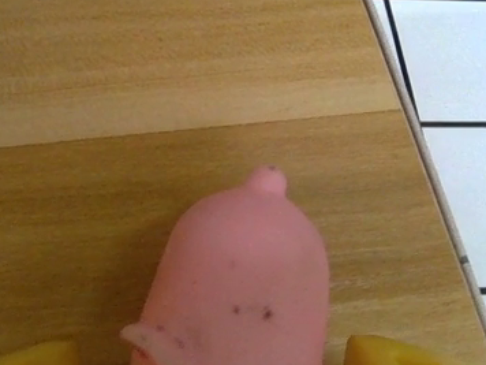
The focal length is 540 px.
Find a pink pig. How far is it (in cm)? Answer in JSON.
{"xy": [228, 336], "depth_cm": 7.6}
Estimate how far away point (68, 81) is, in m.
0.12
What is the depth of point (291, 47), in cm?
13.4
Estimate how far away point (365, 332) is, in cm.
10.5
